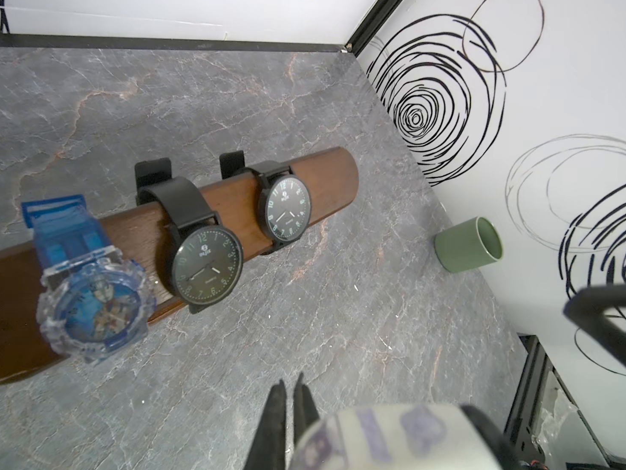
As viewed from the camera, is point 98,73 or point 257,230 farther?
point 98,73

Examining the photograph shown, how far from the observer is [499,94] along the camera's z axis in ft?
1.86

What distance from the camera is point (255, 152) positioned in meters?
0.39

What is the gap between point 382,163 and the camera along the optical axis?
0.56 meters

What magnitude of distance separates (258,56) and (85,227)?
0.44m

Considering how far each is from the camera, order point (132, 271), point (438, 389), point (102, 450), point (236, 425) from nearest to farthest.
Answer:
point (132, 271)
point (102, 450)
point (236, 425)
point (438, 389)

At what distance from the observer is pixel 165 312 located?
140 mm

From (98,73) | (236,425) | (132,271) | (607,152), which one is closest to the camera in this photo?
(132,271)

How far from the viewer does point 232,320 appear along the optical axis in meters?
0.29

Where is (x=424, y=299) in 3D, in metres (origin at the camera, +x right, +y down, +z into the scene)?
(0.183, 0.100, 0.492)

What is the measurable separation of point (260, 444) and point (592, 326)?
0.16 m

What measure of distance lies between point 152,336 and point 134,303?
16.3cm

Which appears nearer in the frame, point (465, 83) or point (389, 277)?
point (389, 277)

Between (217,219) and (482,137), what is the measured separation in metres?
0.63

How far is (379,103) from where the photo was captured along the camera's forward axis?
0.64 m

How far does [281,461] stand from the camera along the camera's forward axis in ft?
0.20

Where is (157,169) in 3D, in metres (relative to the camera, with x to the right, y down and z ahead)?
(-0.089, -0.035, 0.155)

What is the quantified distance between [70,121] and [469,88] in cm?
65.8

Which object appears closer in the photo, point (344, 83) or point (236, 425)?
point (236, 425)

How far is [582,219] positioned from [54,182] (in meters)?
0.78

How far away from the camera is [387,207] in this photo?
522mm

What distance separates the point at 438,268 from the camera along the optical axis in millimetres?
549

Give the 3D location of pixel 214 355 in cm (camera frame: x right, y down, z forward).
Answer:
(-9.6, 11.0, 27.1)
